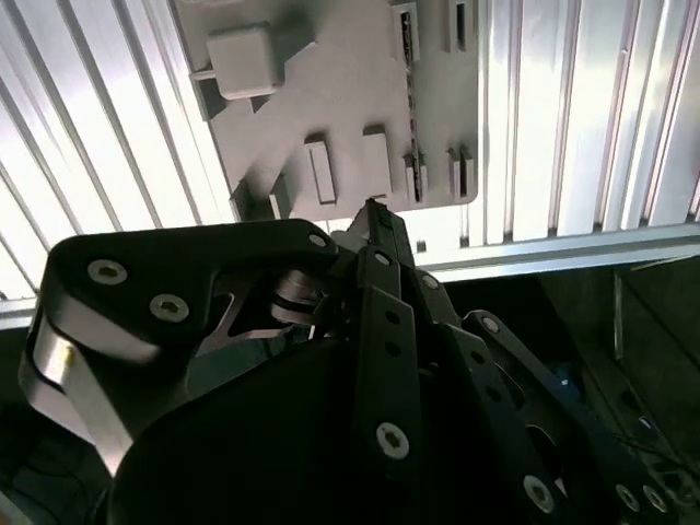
**Say the depth of point (253,229). (in m) Answer in a sentence.**
Along the camera's viewing axis, point (253,229) is 0.107 metres out.

**What is the true 3D distance from point (614,58) to point (103,139) (m)? Answer in a sentence.**
A straight line from point (614,58) to point (103,139) would be 0.404 metres long.

**For this image, determine the depth of point (281,288). (in m) Answer in a sentence.**
The depth at point (281,288) is 0.113 metres.

**Checking: how far is point (614,58) from my camera right now (m)? Answer in a sentence.**
The camera sees point (614,58) at a depth of 0.312 metres.

**From point (78,378), how far is point (253,229) (m)? Answer in a sentence.**
Measured in 3D, the distance from point (78,378) to point (253,229) is 0.049 metres.

**Depth reading at point (50,296) (m)? Answer in a sentence.**
The estimated depth of point (50,296) from the camera is 0.073 metres.

**Where along the depth axis is point (103,139), counting from the camera (m)? Answer in a sentence.**
The depth of point (103,139) is 0.359 metres.

